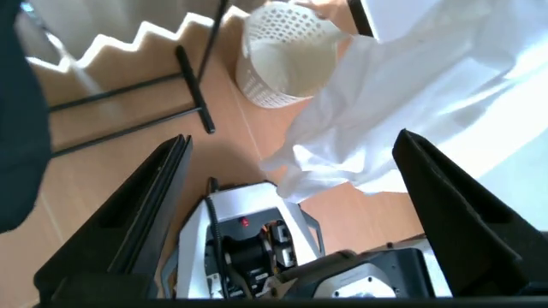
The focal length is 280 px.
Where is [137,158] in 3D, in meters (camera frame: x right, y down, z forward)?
(-0.549, 0.017, 1.157)

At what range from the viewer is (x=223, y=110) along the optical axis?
4.288ft

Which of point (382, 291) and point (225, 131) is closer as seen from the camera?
point (382, 291)

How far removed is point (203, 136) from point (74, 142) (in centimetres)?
49.0

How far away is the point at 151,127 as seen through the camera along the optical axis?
118.9cm

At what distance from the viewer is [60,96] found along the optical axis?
108.3 cm

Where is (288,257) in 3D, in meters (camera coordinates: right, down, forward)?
(0.072, 0.412, 1.121)

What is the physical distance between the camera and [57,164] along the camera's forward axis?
105.9cm

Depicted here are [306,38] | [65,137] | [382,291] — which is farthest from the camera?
[306,38]

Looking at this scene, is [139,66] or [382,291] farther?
[139,66]

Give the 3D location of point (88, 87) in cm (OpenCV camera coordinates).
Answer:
(-72.8, -26.8, 112.1)

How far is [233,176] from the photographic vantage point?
4.230ft

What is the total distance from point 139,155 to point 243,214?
511 millimetres

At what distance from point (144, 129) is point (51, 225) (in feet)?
1.584

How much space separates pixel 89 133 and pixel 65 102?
149 millimetres

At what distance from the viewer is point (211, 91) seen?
4.253ft

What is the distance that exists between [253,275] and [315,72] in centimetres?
91.0

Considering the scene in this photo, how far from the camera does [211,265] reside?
0.998 metres

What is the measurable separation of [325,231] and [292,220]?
410mm

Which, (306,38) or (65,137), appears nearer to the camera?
(65,137)

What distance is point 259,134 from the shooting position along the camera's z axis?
135.6 cm

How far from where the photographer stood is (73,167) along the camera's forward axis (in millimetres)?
1075

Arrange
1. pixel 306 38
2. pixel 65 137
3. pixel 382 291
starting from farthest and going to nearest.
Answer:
pixel 306 38 → pixel 65 137 → pixel 382 291
